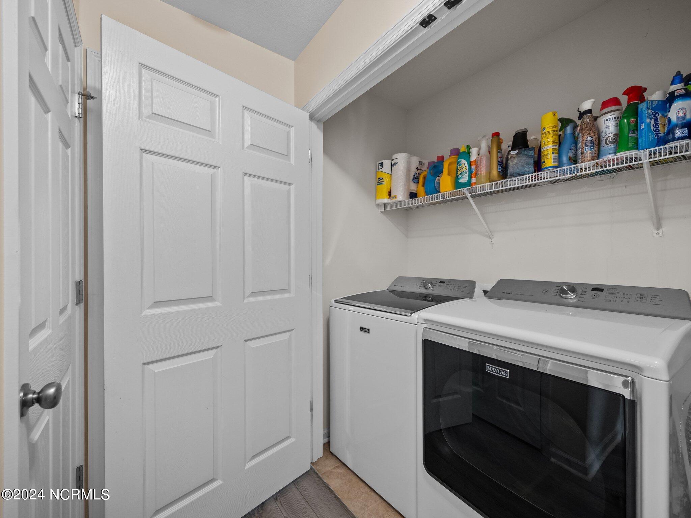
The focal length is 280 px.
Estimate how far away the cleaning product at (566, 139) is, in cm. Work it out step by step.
Endpoints: (567, 118), (567, 166)
True size ≈ 22.4 cm
Size in the image = 166 - 118 = 48 px
Distance = focal length * true size / size in the image = 280 * 22.4 / 48 = 130.7 cm
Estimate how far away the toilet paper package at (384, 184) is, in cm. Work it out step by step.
Endpoints: (384, 160), (383, 203)
True size ≈ 31.2 cm
Size in the image = sqrt((384 - 383)^2 + (203 - 160)^2) = 43 px
Distance = focal length * true size / size in the image = 280 * 31.2 / 43 = 203.2 cm
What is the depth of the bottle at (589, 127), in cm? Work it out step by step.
Endpoints: (588, 99), (587, 162)
True size ≈ 25.5 cm
Size in the image = sqrt((588 - 587)^2 + (162 - 99)^2) = 63 px
Distance = focal length * true size / size in the image = 280 * 25.5 / 63 = 113.3 cm
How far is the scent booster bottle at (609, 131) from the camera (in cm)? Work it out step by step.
Endpoints: (611, 97), (603, 157)
True size ≈ 23.9 cm
Size in the image = sqrt((611 - 603)^2 + (157 - 97)^2) = 61 px
Distance = focal length * true size / size in the image = 280 * 23.9 / 61 = 109.7 cm
